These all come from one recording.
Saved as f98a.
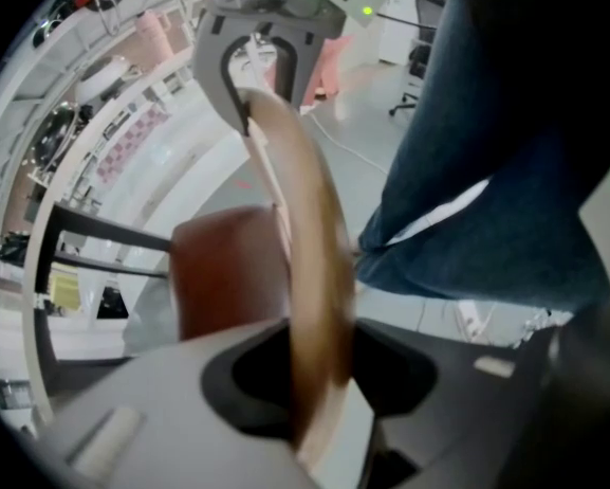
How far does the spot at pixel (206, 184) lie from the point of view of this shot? Approx. 42.2 inches
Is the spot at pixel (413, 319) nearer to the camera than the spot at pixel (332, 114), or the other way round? The spot at pixel (413, 319)
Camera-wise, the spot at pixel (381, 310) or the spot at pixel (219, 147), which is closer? The spot at pixel (381, 310)
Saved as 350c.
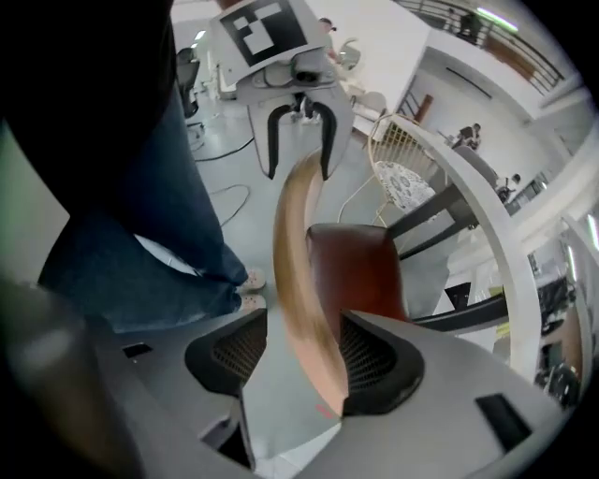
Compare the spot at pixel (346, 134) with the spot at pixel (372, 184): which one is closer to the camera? The spot at pixel (346, 134)
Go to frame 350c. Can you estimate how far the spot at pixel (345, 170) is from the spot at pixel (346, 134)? Approx. 55.5 inches
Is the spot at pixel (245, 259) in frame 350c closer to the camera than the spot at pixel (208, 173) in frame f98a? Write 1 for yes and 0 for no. 1
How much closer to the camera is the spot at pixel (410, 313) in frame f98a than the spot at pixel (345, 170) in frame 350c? 27.8 inches
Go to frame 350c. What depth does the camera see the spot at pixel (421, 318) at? Approx. 24.0 inches
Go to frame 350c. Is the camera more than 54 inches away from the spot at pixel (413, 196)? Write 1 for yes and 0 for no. 0
